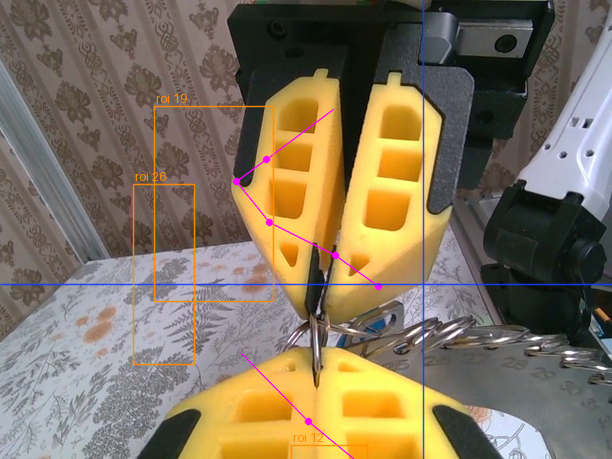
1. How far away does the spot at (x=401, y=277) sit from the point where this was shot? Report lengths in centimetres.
9.7
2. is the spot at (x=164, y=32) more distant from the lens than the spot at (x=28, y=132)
no
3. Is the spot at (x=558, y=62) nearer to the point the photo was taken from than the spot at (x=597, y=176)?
no
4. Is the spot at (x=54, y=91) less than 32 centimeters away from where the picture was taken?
no
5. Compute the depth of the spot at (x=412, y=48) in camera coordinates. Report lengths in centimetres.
10.1
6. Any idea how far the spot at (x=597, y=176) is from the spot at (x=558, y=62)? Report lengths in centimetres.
34.7
